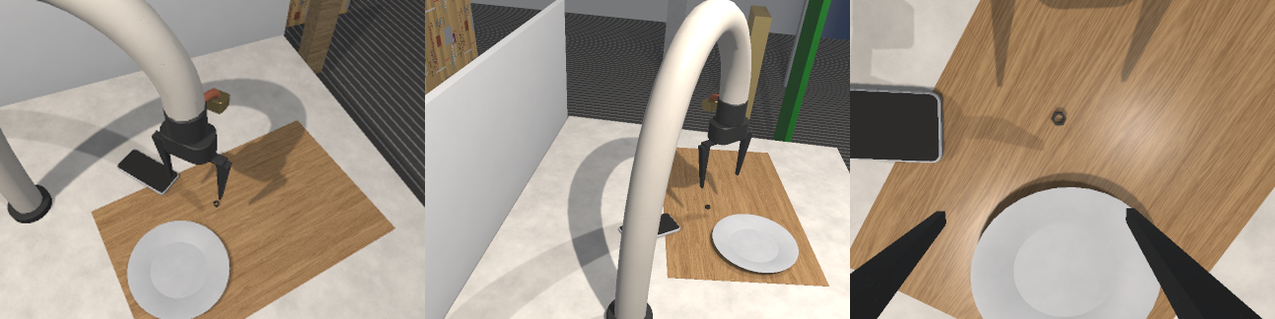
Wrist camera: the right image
the plate distance from fingertips: 7.0 inches
sideways move to the nut: Right by 0.8 inches
the phone horizontal side vs hand: Left
